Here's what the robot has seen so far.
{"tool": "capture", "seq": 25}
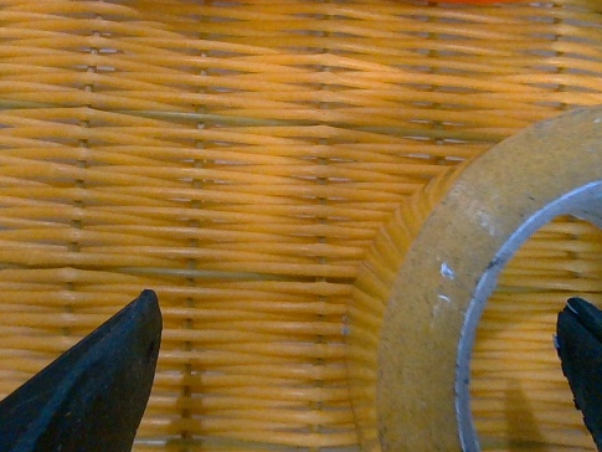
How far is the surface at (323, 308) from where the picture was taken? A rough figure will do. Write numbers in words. five inches
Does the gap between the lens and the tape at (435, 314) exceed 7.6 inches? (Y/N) N
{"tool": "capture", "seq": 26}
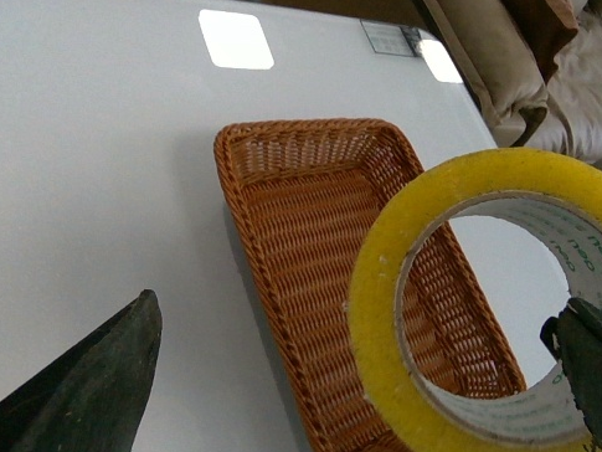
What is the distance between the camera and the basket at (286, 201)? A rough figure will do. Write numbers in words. twenty inches
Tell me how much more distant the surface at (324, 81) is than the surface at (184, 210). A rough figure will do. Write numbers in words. eight inches
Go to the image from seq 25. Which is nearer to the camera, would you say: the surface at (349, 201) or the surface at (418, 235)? the surface at (418, 235)
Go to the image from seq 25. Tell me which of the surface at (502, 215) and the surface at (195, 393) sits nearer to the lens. the surface at (502, 215)
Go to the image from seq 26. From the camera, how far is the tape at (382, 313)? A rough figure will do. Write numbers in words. six inches
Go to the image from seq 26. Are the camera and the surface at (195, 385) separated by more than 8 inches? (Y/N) Y
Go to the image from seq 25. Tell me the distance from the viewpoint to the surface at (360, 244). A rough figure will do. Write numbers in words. five inches
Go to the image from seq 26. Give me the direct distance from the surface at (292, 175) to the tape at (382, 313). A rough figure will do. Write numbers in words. sixteen inches
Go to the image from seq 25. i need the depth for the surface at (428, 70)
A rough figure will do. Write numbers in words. six inches
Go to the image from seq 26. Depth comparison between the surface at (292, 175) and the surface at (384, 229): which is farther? the surface at (292, 175)
